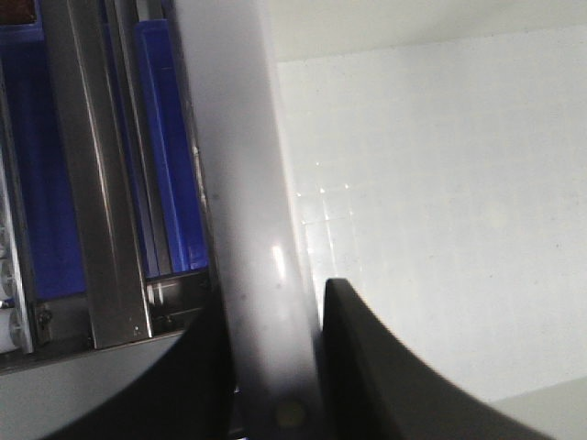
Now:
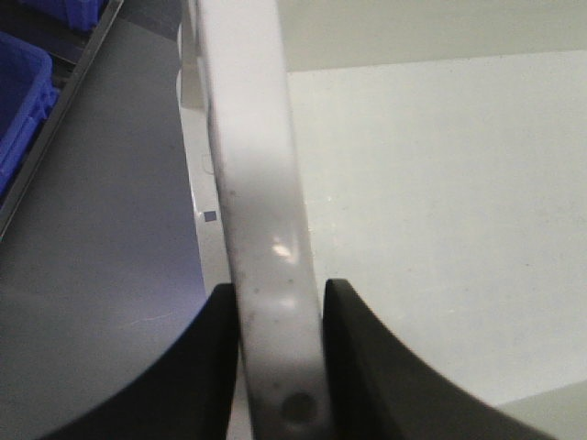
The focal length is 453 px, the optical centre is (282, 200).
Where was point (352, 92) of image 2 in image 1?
[363, 70]
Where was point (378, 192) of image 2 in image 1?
[389, 177]
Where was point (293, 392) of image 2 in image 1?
moved
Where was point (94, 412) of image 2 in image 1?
on the gripper
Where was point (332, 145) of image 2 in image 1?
[341, 128]
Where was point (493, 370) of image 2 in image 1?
[506, 362]
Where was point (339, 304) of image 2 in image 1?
on the gripper
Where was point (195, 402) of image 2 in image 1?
on the gripper
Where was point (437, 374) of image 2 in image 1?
on the gripper
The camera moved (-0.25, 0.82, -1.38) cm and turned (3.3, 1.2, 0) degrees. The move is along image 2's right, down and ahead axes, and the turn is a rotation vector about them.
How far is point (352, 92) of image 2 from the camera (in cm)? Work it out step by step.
Match in image 1: (363, 70)
Lens distortion: small
With the camera's turn undone = (363, 70) rotated by (-3.3, -1.2, 0) degrees = (352, 98)
Parallax in y = 98 - 92 = 6 px, too small to triangulate
Depth ~ 33.6 cm
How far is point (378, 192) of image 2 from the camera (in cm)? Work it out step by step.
Match in image 1: (389, 177)
Lens distortion: small
With the camera's turn undone = (389, 177) rotated by (-3.3, -1.2, 0) degrees = (379, 203)
Parallax in y = 203 - 192 = 11 px
Pixels from centre = 203 - 200 = 3 px
Depth = (focal length * move down - pixels from centre * move ahead) / parallax = (453 * 0.82 - 3 * (-1.38)) / 11 = (371.46 - (-4.14)) / 11 = 375.6 / 11 = 34.1 cm
